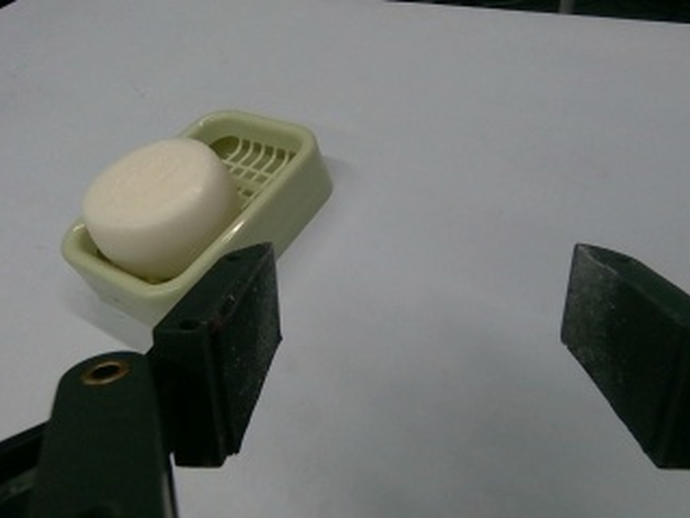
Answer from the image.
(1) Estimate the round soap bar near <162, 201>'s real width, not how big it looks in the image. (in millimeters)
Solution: 65 millimeters
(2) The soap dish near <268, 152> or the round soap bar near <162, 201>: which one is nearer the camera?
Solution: the round soap bar
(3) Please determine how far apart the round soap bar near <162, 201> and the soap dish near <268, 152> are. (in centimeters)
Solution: 8.5 centimeters
